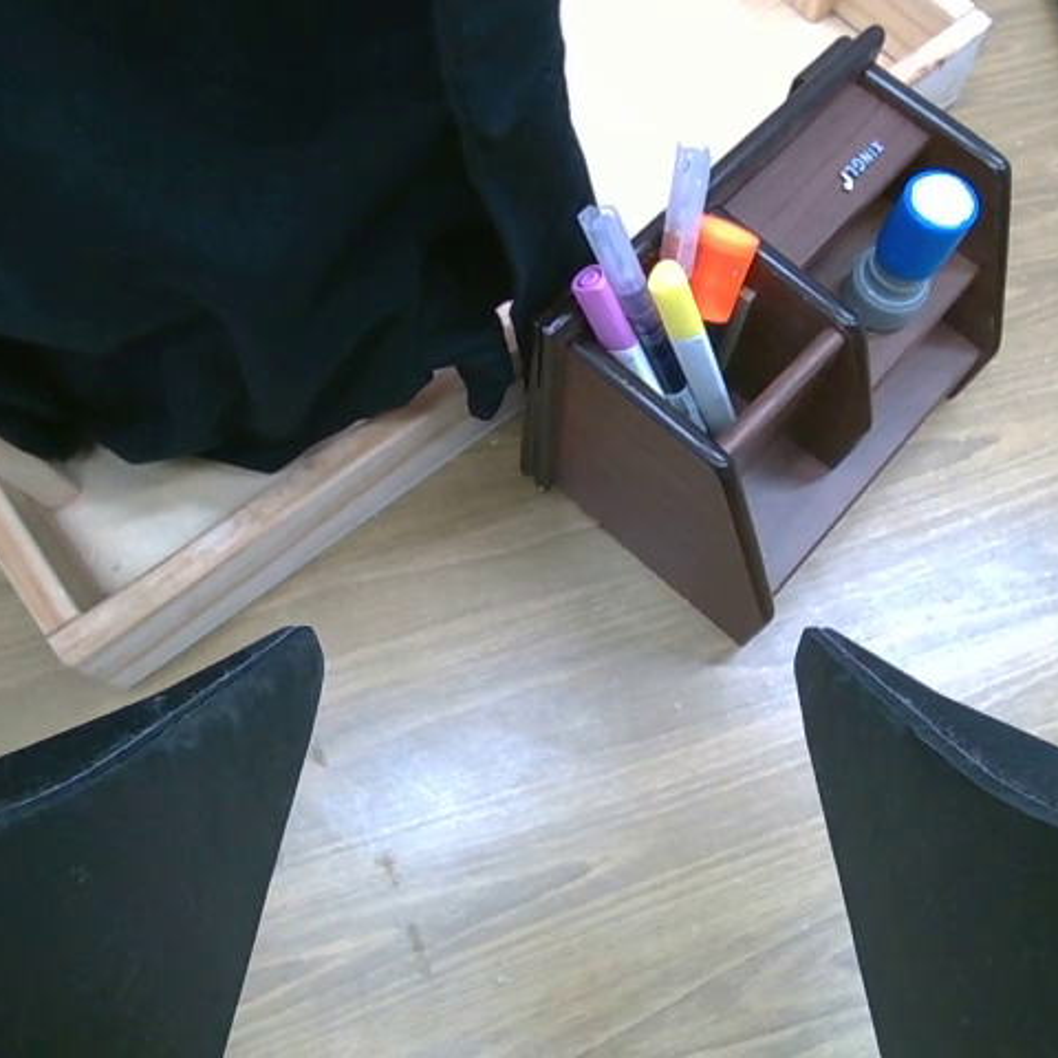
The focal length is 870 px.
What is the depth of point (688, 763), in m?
0.386
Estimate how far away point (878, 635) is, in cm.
40.9
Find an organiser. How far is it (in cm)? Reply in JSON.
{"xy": [726, 512], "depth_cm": 31.0}
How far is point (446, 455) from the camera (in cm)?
42.6
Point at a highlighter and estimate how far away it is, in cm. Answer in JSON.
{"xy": [682, 318], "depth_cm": 29.6}
